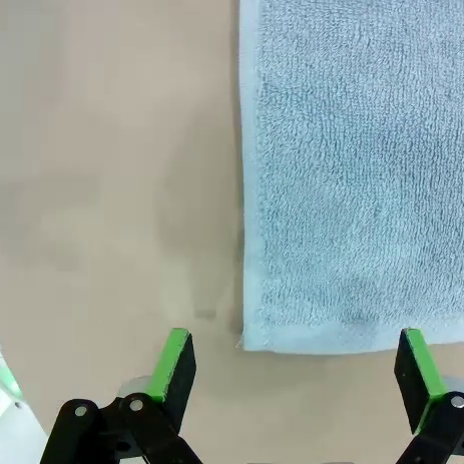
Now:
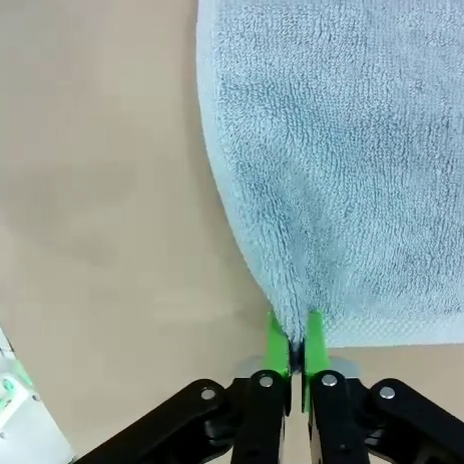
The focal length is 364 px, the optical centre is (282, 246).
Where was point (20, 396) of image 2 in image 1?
[3, 403]
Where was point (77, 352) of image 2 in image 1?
[70, 359]
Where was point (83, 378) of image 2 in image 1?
[75, 386]
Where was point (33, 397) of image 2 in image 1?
[16, 404]
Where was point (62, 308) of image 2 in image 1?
[56, 313]
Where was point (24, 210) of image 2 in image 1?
[19, 209]
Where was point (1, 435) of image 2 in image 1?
out of view
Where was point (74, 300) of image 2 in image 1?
[69, 305]
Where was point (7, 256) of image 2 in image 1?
out of view
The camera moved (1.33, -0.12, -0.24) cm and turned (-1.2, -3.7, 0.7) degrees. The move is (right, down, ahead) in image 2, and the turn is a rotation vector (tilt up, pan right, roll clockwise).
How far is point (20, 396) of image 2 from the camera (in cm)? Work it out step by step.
In image 1: (3, 403)
Lens distortion: too large to triangulate
Estimated depth: about 35.8 cm
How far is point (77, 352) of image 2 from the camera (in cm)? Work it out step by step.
In image 1: (70, 359)
Lens distortion: too large to triangulate
Estimated depth: about 17.8 cm
